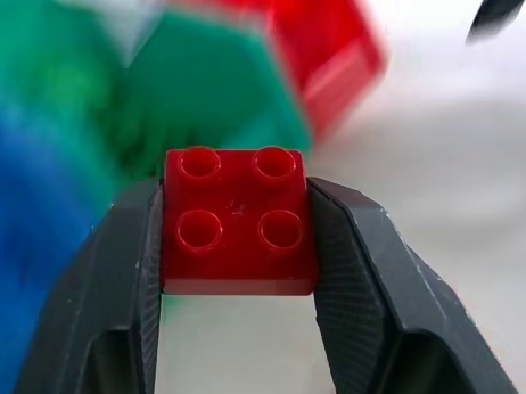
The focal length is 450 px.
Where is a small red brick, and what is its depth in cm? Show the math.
Location: (237, 219)
Edge pixels: (239, 149), (239, 294)
Size in pixels = 294 − 149 = 145 px
Real size ≈ 3.3 cm
Distance from the camera = focal length × real size / size in pixels = 450 × 3.3 / 145 = 10.2 cm
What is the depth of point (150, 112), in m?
0.262
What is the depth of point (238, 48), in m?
0.213
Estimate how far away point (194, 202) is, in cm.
10.0
